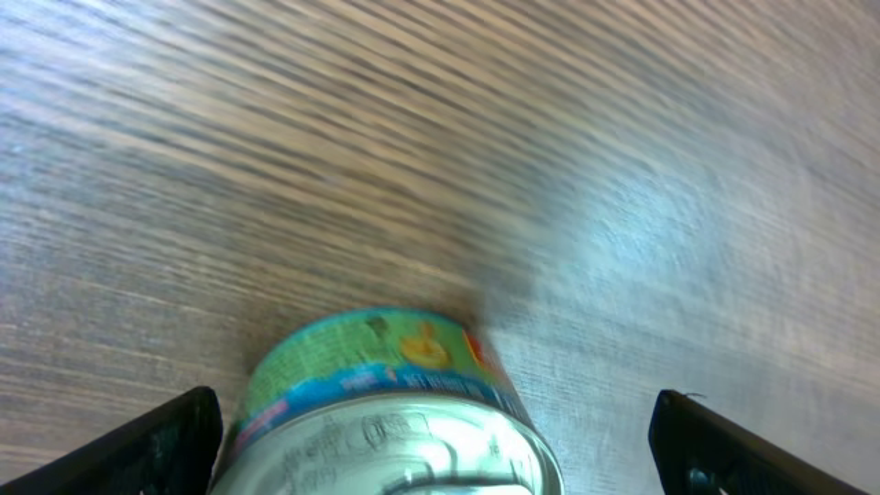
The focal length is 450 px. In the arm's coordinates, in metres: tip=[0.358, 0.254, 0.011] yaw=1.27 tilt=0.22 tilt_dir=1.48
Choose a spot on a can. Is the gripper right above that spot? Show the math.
Can: pixel (380, 413)
Where the gripper would land: (434, 409)
Error right in the picture ≈ -0.012 m
Error up in the picture ≈ 0.011 m
Picture right, in the arm's axes = (cos(yaw), sin(yaw)) = (cos(1.27), sin(1.27)) = (0.296, 0.955)
Picture up, in the arm's axes = (-sin(yaw), cos(yaw)) = (-0.955, 0.296)
Move = error right · picture right + error up · picture up = -0.012 · (0.296, 0.955) + 0.011 · (-0.955, 0.296) = (-0.014, -0.008) m
Target = tip + move = (0.358, 0.254) + (-0.014, -0.008) = (0.344, 0.246) m
Length of the move = √((-0.014)² + (-0.008)²) = 0.016 m
Lined up (within 0.02 m)? 0.016 < 0.02, so yes
